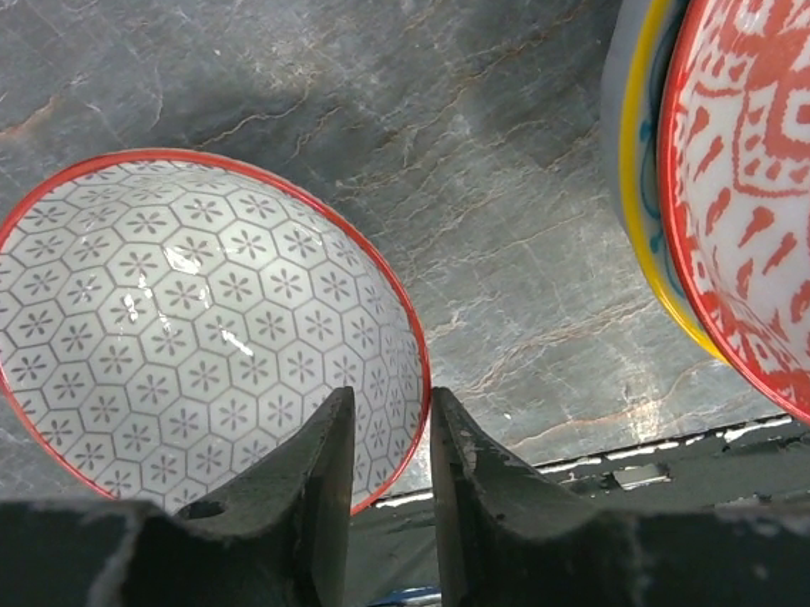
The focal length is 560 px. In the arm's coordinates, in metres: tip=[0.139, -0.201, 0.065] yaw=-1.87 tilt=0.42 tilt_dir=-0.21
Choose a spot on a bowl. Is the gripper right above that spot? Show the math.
Bowl: at (180, 301)
Where the gripper would land: (392, 370)
Gap right in the image ≈ -0.065 m
Gap up in the image ≈ 0.015 m
Image right, in the arm's axes = (cos(yaw), sin(yaw)) = (cos(-1.87), sin(-1.87)) = (-0.295, -0.956)
Image up, in the arm's axes = (-sin(yaw), cos(yaw)) = (0.956, -0.295)
Move = gap right × image right + gap up × image up = -0.065 × (-0.295, -0.956) + 0.015 × (0.956, -0.295) = (0.034, 0.058) m
Goal = tip + move = (0.139, -0.201) + (0.034, 0.058) = (0.173, -0.143) m
Length of the move = √(0.034² + 0.058²) = 0.067 m
Lined up (within 0.02 m)? 0.067 ≥ 0.02, so no
